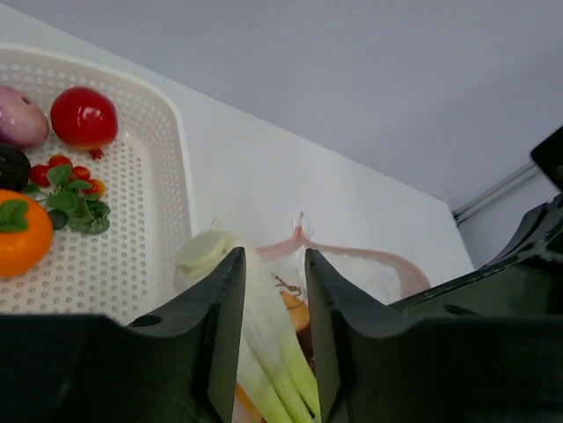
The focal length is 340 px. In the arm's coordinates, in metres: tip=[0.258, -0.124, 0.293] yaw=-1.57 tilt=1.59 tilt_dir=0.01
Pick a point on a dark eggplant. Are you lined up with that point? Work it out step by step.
Dark eggplant: pixel (9, 166)
Going straight down, the gripper lands at: (136, 398)
Error right in the picture ≈ -0.188 m
Error up in the picture ≈ 0.178 m
Picture right, in the arm's axes = (cos(yaw), sin(yaw)) = (cos(-1.57), sin(-1.57)) = (0.001, -1.000)
Picture up, in the arm's axes = (-sin(yaw), cos(yaw)) = (1.000, 0.001)
Move = error right · picture right + error up · picture up = -0.188 · (0.001, -1.000) + 0.178 · (1.000, 0.001) = (0.178, 0.188) m
New position = tip + move = (0.258, -0.124) + (0.178, 0.188) = (0.436, 0.064) m
Length of the move = √(0.178² + 0.188²) = 0.259 m
Lined up (within 0.02 m)? 0.259 ≥ 0.02, so no
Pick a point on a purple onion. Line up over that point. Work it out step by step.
Purple onion: pixel (18, 119)
Going straight down, the gripper lands at: (136, 398)
Error right in the picture ≈ -0.206 m
Error up in the picture ≈ 0.236 m
Picture right, in the arm's axes = (cos(yaw), sin(yaw)) = (cos(-1.57), sin(-1.57)) = (0.001, -1.000)
Picture up, in the arm's axes = (-sin(yaw), cos(yaw)) = (1.000, 0.001)
Move = error right · picture right + error up · picture up = -0.206 · (0.001, -1.000) + 0.236 · (1.000, 0.001) = (0.236, 0.206) m
New position = tip + move = (0.258, -0.124) + (0.236, 0.206) = (0.494, 0.082) m
Length of the move = √(0.236² + 0.206²) = 0.313 m
Lined up to begin with (within 0.02 m)? 0.313 ≥ 0.02, so no
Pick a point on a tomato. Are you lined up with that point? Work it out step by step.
Tomato: pixel (84, 117)
Going straight down, the gripper lands at: (136, 398)
Error right in the picture ≈ -0.154 m
Error up in the picture ≈ 0.273 m
Picture right, in the arm's axes = (cos(yaw), sin(yaw)) = (cos(-1.57), sin(-1.57)) = (0.001, -1.000)
Picture up, in the arm's axes = (-sin(yaw), cos(yaw)) = (1.000, 0.001)
Move = error right · picture right + error up · picture up = -0.154 · (0.001, -1.000) + 0.273 · (1.000, 0.001) = (0.273, 0.154) m
New position = tip + move = (0.258, -0.124) + (0.273, 0.154) = (0.531, 0.030) m
Length of the move = √(0.273² + 0.154²) = 0.313 m
Lined up (within 0.02 m)? 0.313 ≥ 0.02, so no
